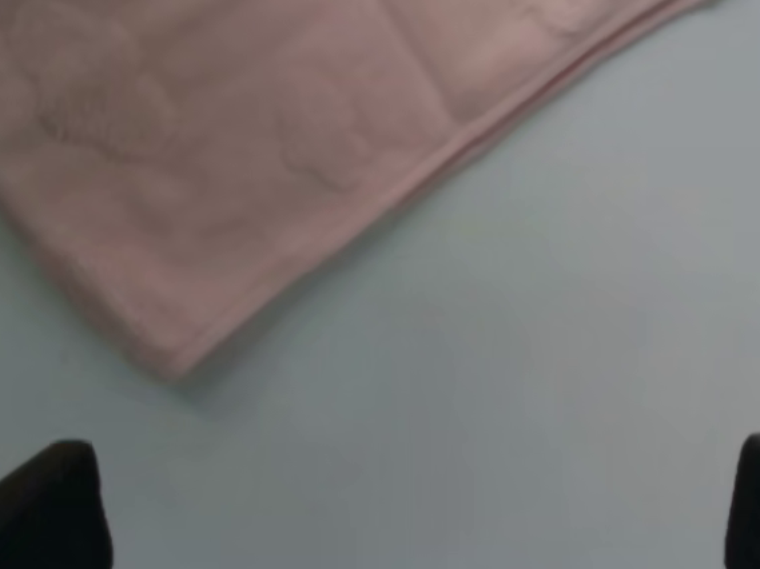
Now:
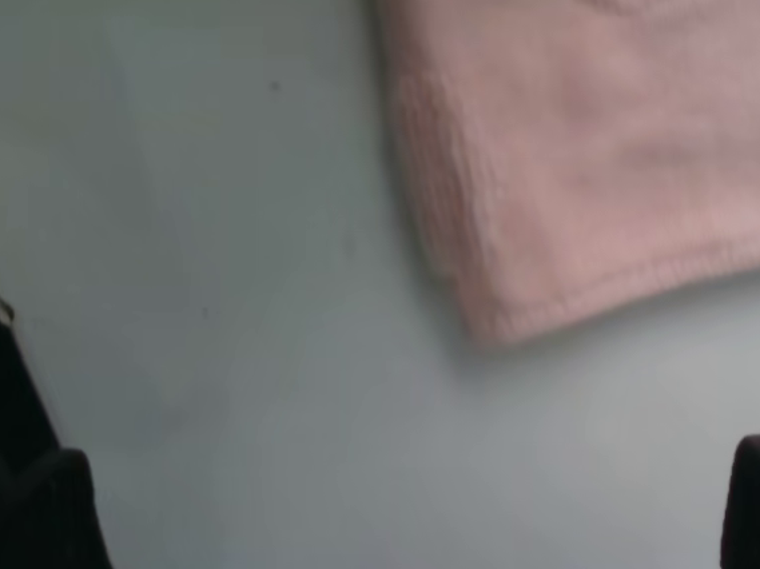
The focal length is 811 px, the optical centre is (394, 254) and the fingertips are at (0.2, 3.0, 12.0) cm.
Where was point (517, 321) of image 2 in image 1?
[179, 358]
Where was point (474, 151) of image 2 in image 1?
[92, 271]
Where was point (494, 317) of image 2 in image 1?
[165, 362]
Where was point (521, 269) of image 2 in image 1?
[162, 326]
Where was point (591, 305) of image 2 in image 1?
[222, 329]
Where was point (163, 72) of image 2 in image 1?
out of view
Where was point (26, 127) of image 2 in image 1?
out of view
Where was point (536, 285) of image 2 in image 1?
[178, 332]
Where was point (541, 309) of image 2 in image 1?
[190, 345]
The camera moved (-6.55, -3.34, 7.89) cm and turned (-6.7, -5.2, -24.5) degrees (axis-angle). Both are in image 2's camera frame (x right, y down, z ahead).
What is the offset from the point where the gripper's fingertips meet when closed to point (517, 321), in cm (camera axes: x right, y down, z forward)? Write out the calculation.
Same point in image 1: (179, 358)
Lens distortion: small
Corrected for the turn = (179, 358) rotated by (6.7, 5.2, 24.5) degrees = (251, 183)
Shift in x = 251 - 517 = -266 px
Pixels from centre = 251 - 394 = -143 px
Depth = (focal length * move right - pixels from centre * move ahead) / shift = (811 * (-6.55) - (-143) * 7.89) / (-266) = (-5312.05 - (-1128.27)) / (-266) = -4183.78 / (-266) = 15.7 cm
Right of the camera = (x - centre x) * depth / focal length = (517 - 394) * 15.7 / 811 = 2.4 cm
Down from the camera = (y - centre y) * depth / focal length = (321 - 254) * 15.7 / 811 = 1.3 cm
Offset = (right, down, depth) - fingertips = (2.4, 1.3, 15.7) - (0.2, 3.0, 12.0) = (2.2, -1.7, 3.7) cm
Would the fingertips close on that exact spot? no
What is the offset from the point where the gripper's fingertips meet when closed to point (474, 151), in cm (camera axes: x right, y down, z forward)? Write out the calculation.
Same point in image 1: (92, 271)
Lens distortion: small
Corrected for the turn = (92, 271) rotated by (6.7, 5.2, 24.5) degrees = (207, 70)
Shift in x = 207 - 474 = -267 px
Pixels from centre = 207 - 394 = -187 px
Depth = (focal length * move right - pixels from centre * move ahead) / shift = (811 * (-6.55) - (-187) * 7.89) / (-267) = (-5312.05 - (-1475.43)) / (-267) = -3836.62 / (-267) = 14.4 cm
Right of the camera = (x - centre x) * depth / focal length = (474 - 394) * 14.4 / 811 = 1.4 cm
Down from the camera = (y - centre y) * depth / focal length = (151 - 254) * 14.4 / 811 = -1.8 cm
Offset = (right, down, depth) - fingertips = (1.4, -1.8, 14.4) - (0.2, 3.0, 12.0) = (1.2, -4.8, 2.4) cm
Would the fingertips close on that exact spot? no
